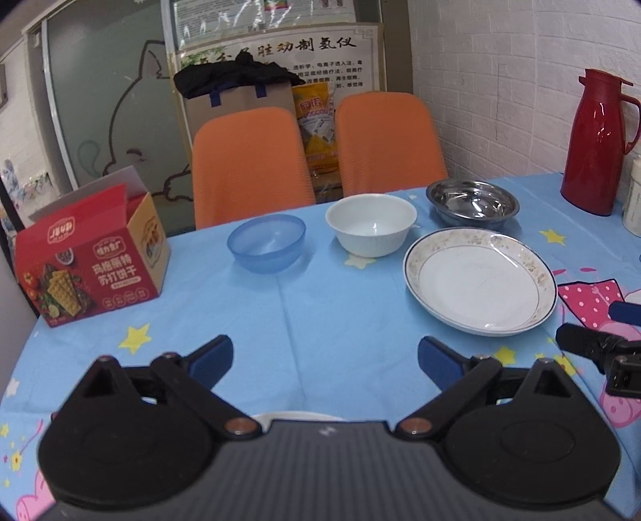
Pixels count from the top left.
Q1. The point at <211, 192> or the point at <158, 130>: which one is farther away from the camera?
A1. point at <158, 130>

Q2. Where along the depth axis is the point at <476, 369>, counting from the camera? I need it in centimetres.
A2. 8.4

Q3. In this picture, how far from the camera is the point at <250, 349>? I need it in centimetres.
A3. 26.7

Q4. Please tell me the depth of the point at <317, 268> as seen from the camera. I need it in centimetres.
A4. 35.9

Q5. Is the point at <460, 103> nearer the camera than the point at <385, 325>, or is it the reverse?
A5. point at <385, 325>

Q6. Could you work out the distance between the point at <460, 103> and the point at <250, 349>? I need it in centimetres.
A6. 106.9

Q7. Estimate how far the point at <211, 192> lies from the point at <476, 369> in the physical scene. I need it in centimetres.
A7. 87.4

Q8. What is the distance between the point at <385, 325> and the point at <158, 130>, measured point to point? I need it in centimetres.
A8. 135.5

